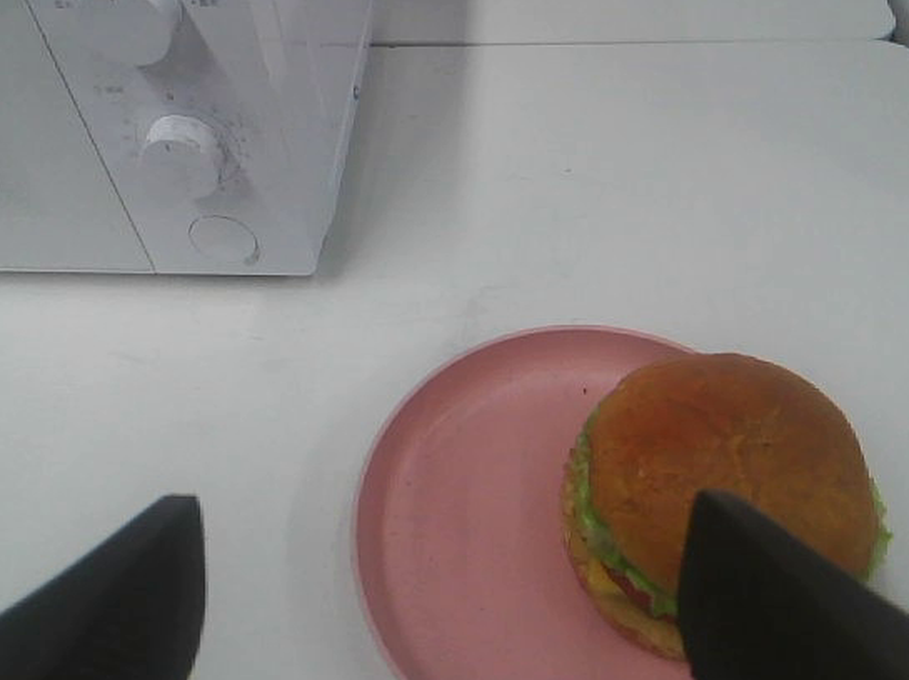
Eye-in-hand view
| the burger distance along gripper axis | 5.8in |
| lateral correction for the burger | right |
